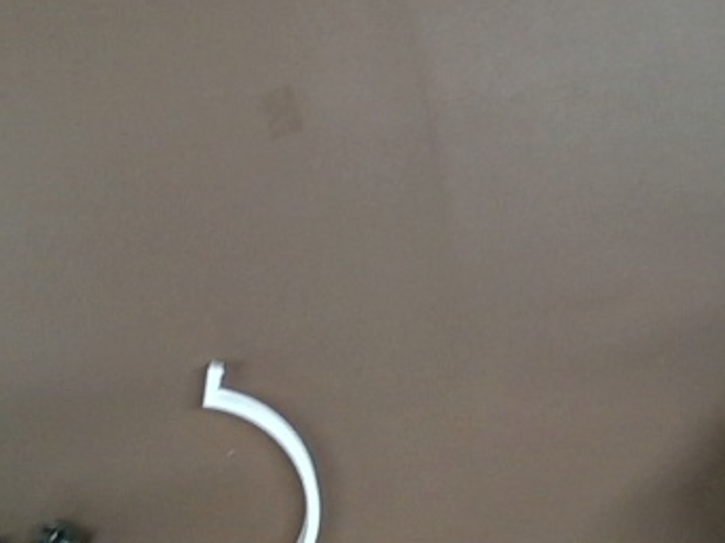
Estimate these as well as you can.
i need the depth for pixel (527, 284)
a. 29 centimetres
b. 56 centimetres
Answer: b
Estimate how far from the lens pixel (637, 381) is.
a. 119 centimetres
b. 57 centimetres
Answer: b
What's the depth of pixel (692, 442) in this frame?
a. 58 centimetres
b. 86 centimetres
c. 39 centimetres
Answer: a
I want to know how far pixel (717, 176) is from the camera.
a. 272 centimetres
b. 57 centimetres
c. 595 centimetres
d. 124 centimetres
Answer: b
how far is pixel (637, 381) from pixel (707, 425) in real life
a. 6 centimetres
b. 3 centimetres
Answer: a
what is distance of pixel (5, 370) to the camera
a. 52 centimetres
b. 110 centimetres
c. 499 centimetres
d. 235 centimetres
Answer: a
